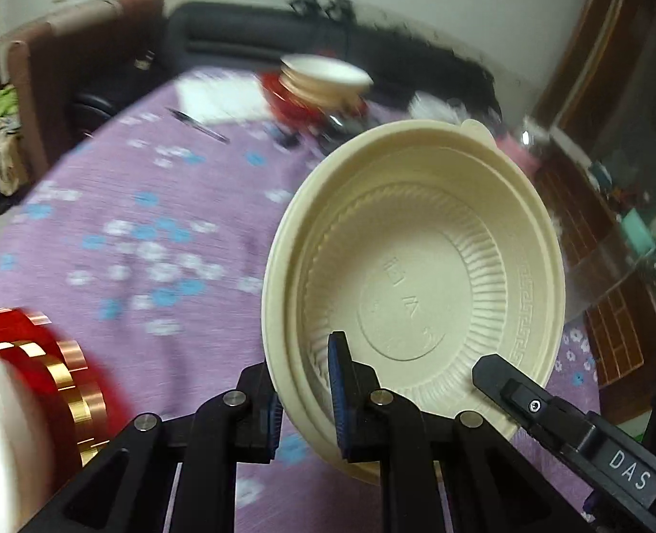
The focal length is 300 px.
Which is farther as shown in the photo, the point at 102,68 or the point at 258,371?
the point at 102,68

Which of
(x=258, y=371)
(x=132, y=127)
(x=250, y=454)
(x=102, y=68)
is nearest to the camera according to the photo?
(x=250, y=454)

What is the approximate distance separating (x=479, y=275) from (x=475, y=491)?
0.132 meters

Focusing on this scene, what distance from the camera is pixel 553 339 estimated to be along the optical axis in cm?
11.8

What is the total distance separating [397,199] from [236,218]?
0.210m

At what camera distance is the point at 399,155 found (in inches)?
4.91

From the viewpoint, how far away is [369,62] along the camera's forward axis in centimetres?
116.3

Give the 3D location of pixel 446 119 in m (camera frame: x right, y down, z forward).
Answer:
(0.200, -0.240, 0.416)

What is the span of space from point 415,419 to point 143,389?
0.671ft

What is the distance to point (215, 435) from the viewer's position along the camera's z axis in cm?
6.2

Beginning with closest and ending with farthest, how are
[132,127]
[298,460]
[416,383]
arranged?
[416,383] < [298,460] < [132,127]

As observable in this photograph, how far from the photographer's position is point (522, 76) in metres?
1.206

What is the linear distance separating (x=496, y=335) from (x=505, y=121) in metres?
1.922

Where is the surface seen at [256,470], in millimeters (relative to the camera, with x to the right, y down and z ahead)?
(-49, 150, 173)

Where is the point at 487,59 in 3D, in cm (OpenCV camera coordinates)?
(93.9, -116.8, 119.2)

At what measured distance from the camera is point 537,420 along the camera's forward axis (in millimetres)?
91

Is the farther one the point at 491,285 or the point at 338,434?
the point at 491,285

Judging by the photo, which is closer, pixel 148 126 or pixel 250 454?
pixel 250 454

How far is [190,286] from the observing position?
0.245 meters

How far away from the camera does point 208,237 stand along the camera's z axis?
282 mm

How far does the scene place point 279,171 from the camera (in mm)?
370

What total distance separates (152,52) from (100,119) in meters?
0.558

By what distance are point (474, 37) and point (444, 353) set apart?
5.905ft
